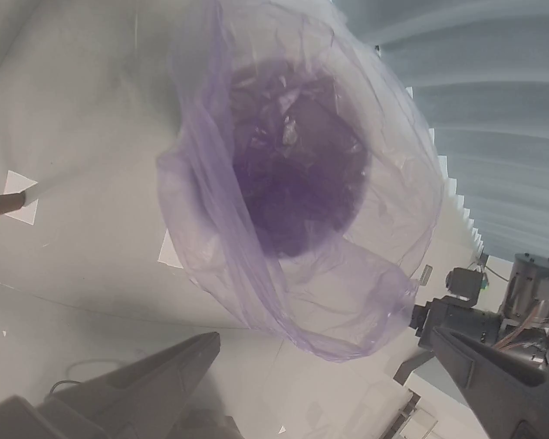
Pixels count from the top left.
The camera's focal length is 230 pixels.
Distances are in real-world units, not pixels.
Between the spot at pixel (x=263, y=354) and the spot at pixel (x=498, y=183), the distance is 108.4 centimeters.
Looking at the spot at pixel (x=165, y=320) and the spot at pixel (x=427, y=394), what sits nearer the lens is the spot at pixel (x=165, y=320).
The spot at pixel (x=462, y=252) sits 128.0 centimeters from the camera.
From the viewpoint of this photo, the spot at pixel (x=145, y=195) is 37.2 centimeters away.
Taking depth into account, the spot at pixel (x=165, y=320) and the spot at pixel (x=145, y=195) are 25.0 centimeters apart.
